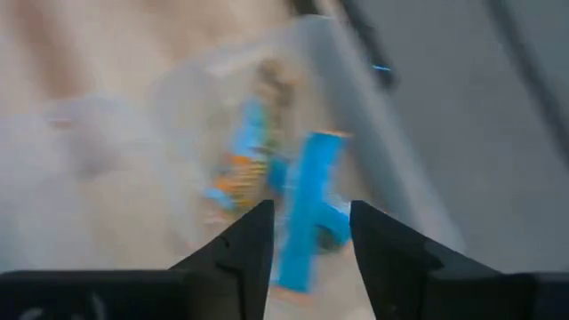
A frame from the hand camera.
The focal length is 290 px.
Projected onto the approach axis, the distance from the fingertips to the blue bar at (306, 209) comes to 8.9 centimeters.
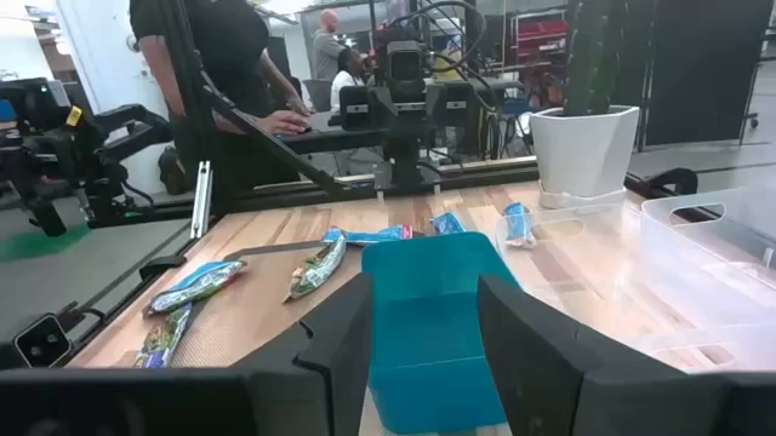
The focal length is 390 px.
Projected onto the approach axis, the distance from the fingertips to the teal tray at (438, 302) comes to 26.4 centimeters.
